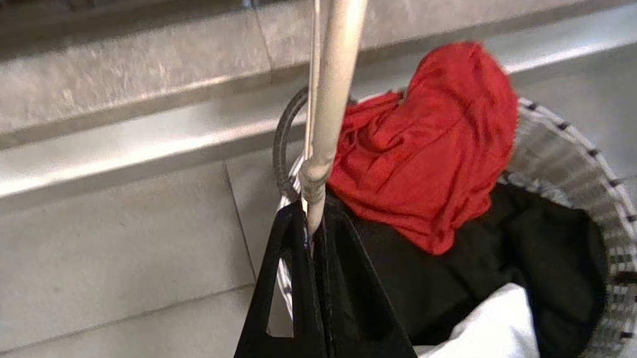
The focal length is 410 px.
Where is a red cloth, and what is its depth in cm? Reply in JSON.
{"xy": [423, 145], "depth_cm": 39.8}
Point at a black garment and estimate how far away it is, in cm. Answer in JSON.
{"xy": [530, 245], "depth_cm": 42.4}
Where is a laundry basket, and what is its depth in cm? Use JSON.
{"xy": [559, 159], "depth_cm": 46.6}
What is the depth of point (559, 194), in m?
0.48
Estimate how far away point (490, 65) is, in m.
0.41
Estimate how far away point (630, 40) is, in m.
0.77
